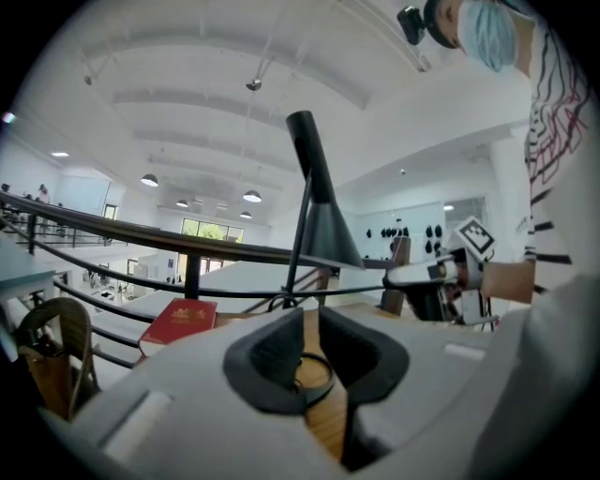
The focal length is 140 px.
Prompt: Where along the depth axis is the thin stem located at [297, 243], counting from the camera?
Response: ~20.7 cm

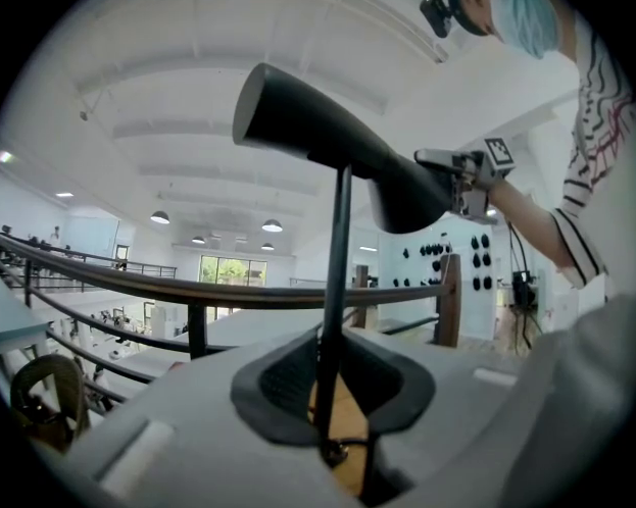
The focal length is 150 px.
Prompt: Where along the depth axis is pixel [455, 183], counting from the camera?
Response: ~19.8 cm

